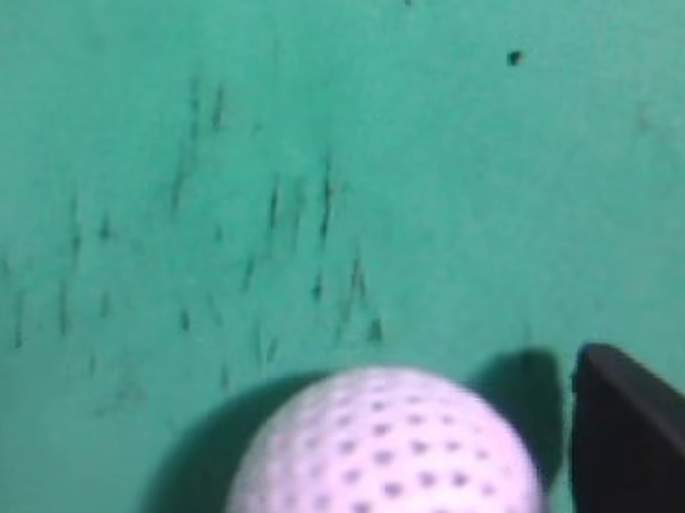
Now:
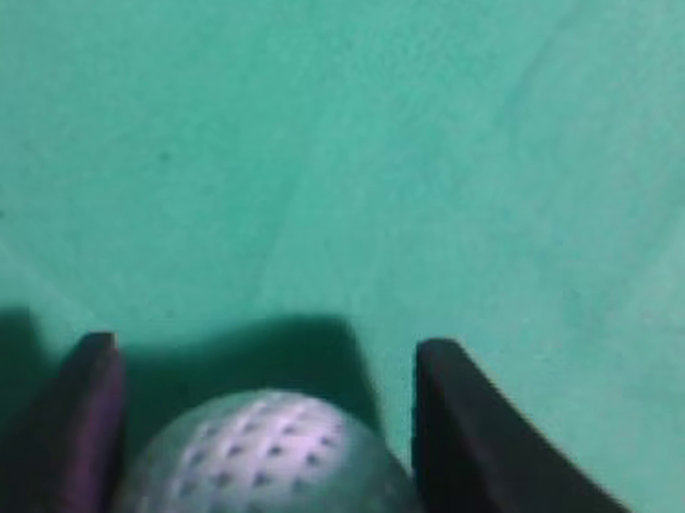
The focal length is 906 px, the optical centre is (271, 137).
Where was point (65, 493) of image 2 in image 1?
on the gripper
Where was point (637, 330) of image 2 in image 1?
out of view
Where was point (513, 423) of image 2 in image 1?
on the gripper
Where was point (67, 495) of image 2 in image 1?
on the gripper
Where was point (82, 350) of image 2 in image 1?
on the gripper
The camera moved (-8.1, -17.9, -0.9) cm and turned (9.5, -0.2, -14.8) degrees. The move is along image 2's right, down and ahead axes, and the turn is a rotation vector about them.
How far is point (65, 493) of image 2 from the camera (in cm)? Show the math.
In image 1: it moves with the camera, so can't triangulate
Depth by eye ≈ 8.3 cm
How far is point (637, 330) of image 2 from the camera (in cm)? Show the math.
In image 1: out of view, so can't triangulate
Depth by eye ≈ 14.7 cm
